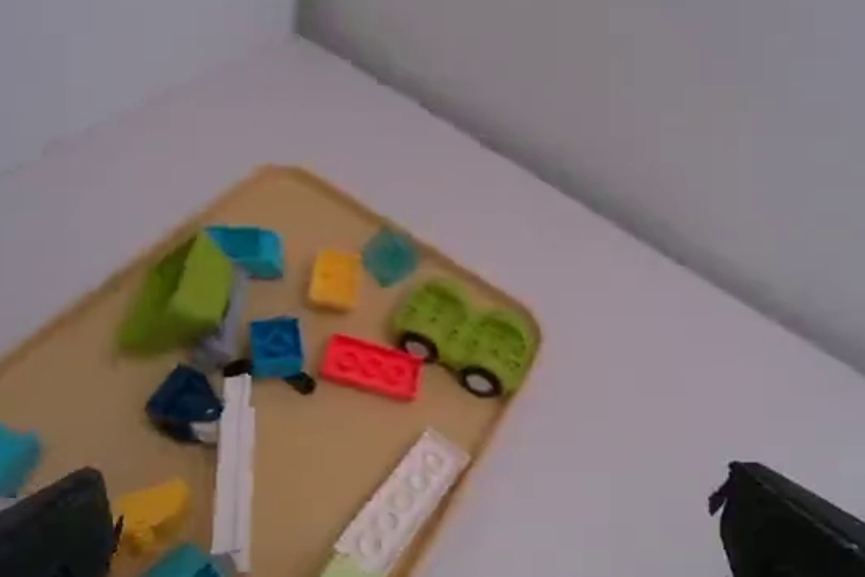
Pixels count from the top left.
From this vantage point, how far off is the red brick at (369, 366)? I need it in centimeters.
Approximately 42.2 centimeters.

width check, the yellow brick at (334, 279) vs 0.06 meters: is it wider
No.

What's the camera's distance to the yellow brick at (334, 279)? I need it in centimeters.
Approximately 44.6 centimeters.

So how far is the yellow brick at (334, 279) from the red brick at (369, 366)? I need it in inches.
Approximately 2.7 inches.

